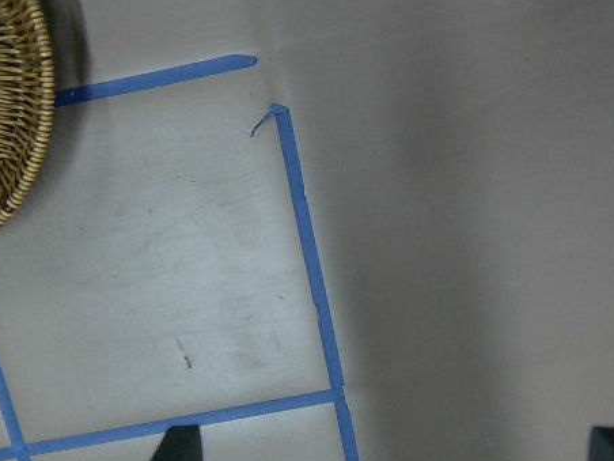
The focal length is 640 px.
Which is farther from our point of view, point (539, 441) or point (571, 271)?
point (539, 441)

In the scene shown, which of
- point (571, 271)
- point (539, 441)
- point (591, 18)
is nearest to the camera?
point (591, 18)

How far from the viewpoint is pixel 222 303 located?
438mm

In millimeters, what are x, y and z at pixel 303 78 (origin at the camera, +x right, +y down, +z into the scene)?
(-2, -96, 402)

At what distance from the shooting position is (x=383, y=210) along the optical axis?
41.8 centimetres

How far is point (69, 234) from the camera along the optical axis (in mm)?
434

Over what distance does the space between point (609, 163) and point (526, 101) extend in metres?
0.069

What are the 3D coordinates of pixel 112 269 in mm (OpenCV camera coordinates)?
(-132, 27, 437)

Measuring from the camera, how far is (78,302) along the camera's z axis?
44.4 cm

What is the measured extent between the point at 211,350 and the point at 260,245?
84 mm

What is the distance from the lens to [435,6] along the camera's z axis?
38.8cm

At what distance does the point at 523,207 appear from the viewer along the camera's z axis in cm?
41.2

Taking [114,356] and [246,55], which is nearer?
[246,55]

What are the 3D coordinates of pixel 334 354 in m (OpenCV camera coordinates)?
(0.019, 0.086, 0.442)

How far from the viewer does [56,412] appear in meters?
0.464

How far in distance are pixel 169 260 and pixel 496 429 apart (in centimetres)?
26.0

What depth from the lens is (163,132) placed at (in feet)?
1.361

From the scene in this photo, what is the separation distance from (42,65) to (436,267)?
27.2cm

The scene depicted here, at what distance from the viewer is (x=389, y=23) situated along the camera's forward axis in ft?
1.285

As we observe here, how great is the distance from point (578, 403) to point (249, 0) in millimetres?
351

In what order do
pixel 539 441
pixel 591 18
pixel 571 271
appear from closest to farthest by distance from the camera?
pixel 591 18, pixel 571 271, pixel 539 441

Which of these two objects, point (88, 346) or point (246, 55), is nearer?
point (246, 55)

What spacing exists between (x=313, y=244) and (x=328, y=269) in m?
0.021
